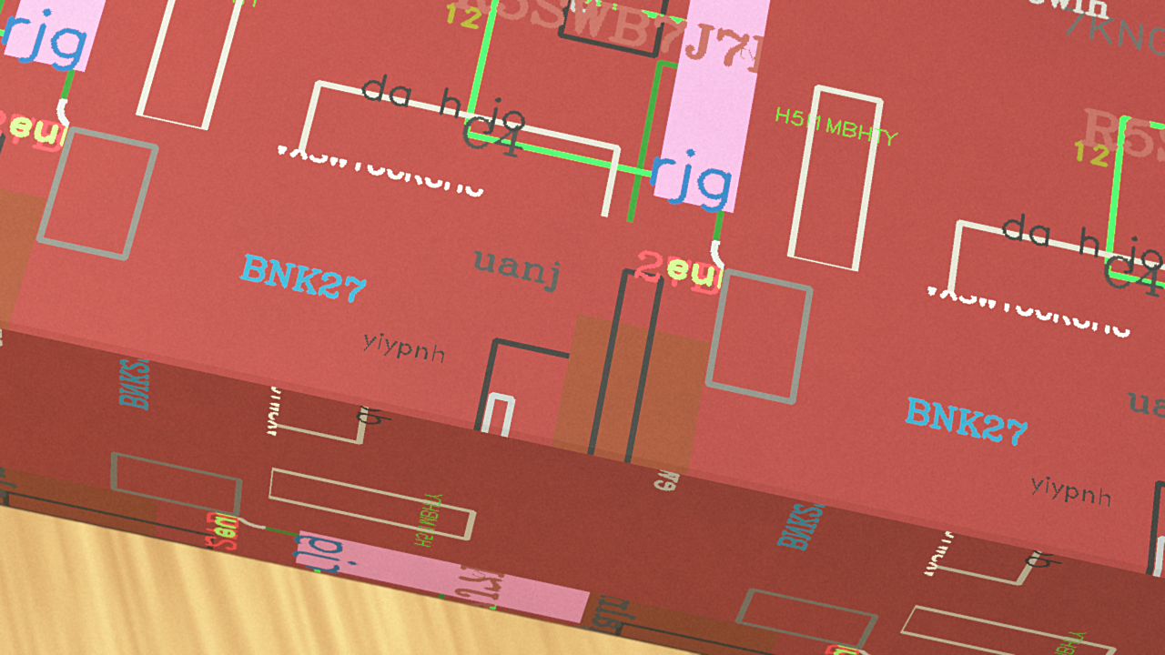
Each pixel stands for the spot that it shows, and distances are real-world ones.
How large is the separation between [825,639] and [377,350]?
8.7cm

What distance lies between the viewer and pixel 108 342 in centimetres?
45.2

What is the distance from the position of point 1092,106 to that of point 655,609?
0.101 metres

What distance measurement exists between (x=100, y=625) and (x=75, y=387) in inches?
1.94

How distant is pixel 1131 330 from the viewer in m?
0.475

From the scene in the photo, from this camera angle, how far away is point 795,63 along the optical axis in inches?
19.26

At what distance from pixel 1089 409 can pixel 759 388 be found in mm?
48

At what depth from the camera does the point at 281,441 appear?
0.467m

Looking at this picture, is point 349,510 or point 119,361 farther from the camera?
point 349,510

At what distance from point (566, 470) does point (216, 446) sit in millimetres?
52

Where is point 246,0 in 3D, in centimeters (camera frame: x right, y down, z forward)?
(-5.0, -4.8, 48.2)

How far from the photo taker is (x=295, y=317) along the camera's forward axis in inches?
18.02

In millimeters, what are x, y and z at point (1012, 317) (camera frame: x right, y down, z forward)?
(63, -1, 473)

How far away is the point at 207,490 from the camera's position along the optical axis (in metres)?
0.486

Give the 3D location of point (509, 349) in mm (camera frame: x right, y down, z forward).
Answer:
(-10, 3, 460)

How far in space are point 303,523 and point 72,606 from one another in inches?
1.53

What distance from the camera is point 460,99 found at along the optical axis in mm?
478

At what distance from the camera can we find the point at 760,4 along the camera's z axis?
494mm

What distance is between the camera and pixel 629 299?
466mm
